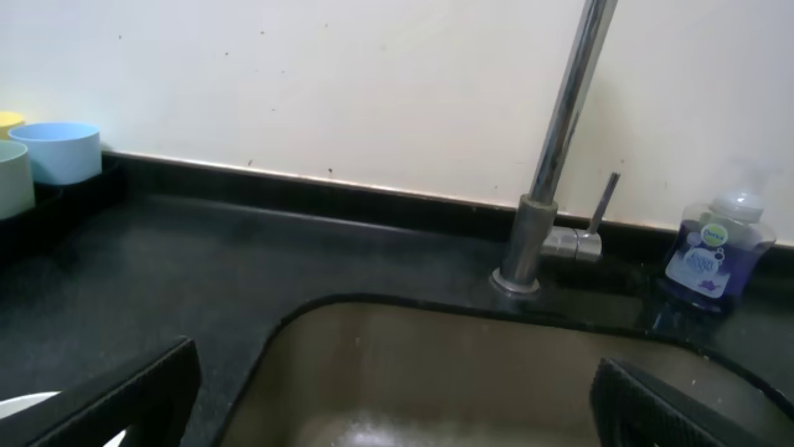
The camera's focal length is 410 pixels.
### The faucet at <560, 162>: nearer than 0.5 metres to the end effector's fingertips? Return a boolean.
true

### How far sideways must you move the gripper to be aligned with the blue soap bottle at <712, 253>? Report lengths in m.
0.260 metres right

### Does the TCP fall short of the blue soap bottle at <712, 253> after 0.36 metres along its heading? Return a boolean.
false

